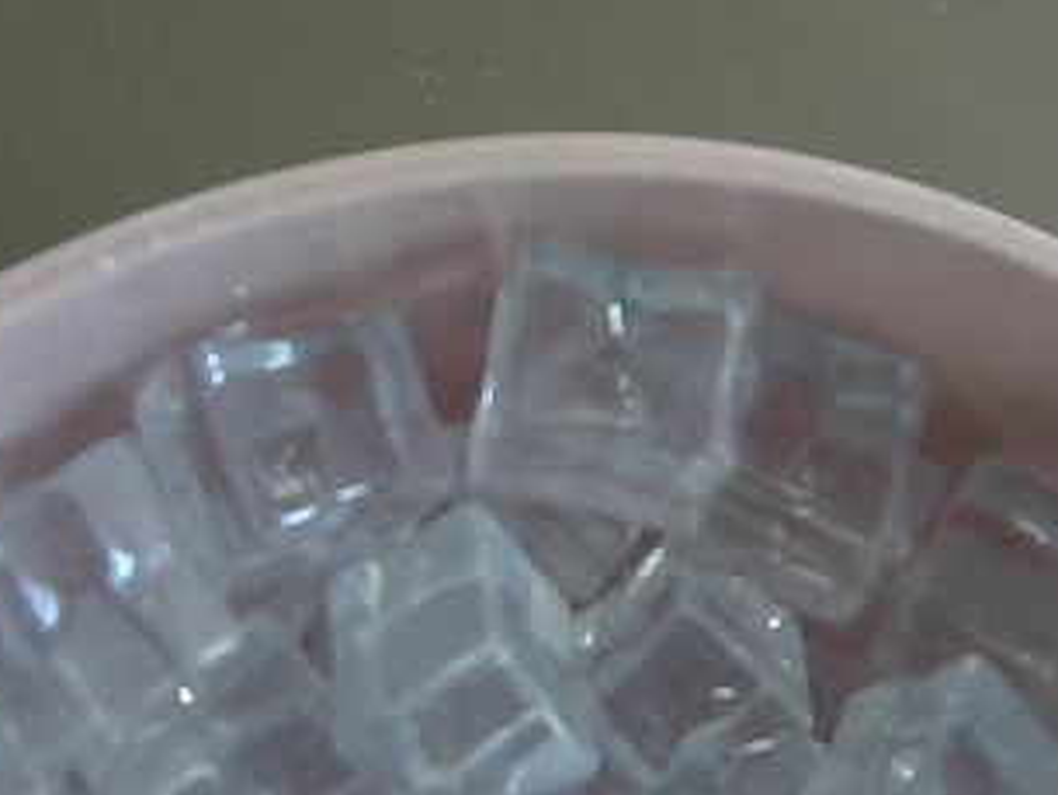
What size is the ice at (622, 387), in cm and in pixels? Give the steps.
Actual size ≈ 2.6 cm
Endpoints: (485, 365), (738, 407)
Apparent size = √((738 − 485)² + (407 − 365)²) = 256 px
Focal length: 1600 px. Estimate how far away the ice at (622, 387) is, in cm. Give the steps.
Distance from the camera = focal length × actual size ÷ apparent size = 1600 × 2.6 ÷ 256 = 16.2 cm
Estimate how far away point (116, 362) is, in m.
0.149
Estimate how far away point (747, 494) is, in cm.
16.9
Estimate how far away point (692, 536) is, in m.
0.168
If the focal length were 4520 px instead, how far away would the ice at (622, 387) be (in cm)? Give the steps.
Distance from the camera = focal length × actual size ÷ apparent size = 4520 × 2.6 ÷ 256 = 45.9 cm
